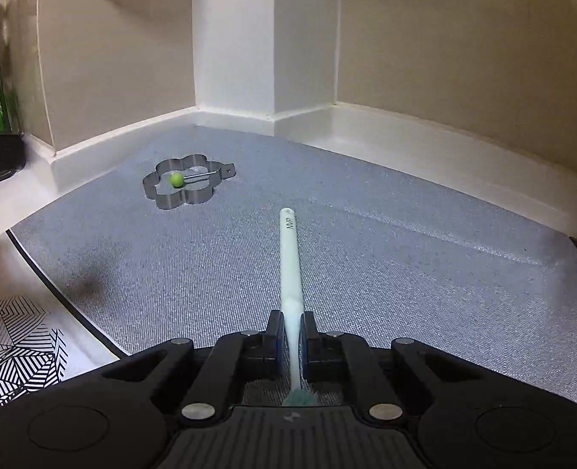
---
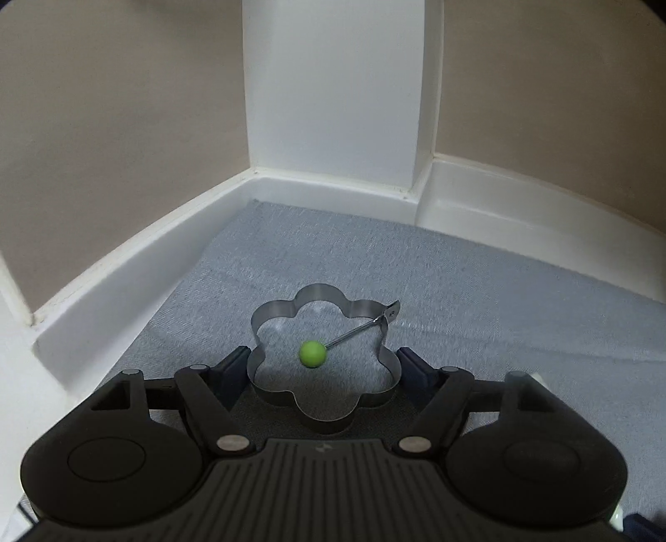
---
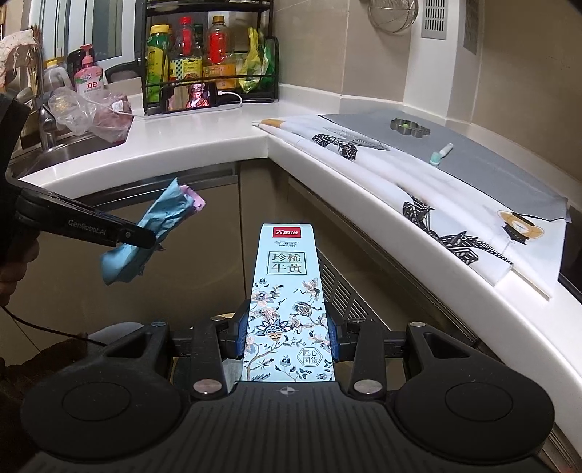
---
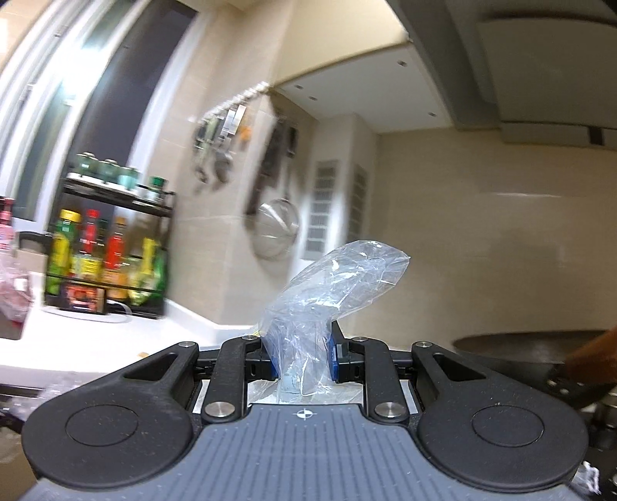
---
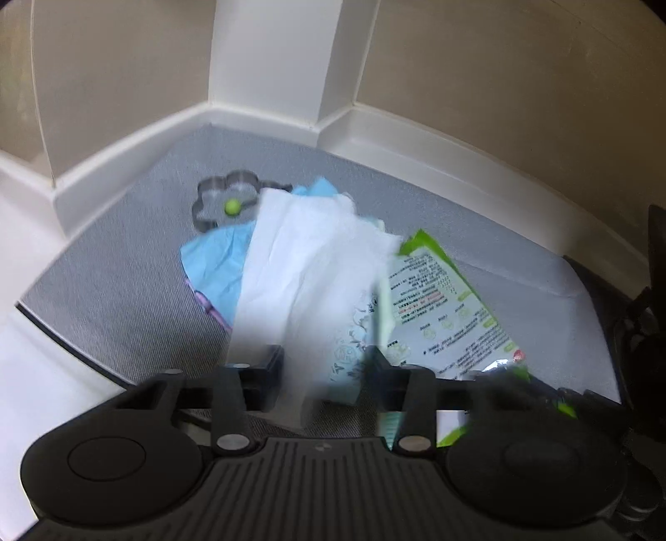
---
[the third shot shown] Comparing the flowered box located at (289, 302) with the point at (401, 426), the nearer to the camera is the point at (401, 426).
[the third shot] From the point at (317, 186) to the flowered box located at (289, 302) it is ten inches.
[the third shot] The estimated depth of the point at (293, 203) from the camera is seventeen inches.
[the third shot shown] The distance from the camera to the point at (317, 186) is thirteen inches.
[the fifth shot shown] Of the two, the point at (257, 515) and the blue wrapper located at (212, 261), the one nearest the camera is the point at (257, 515).
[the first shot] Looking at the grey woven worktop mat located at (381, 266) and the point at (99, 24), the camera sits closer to the grey woven worktop mat located at (381, 266).
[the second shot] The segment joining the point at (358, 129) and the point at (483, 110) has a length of eight inches.
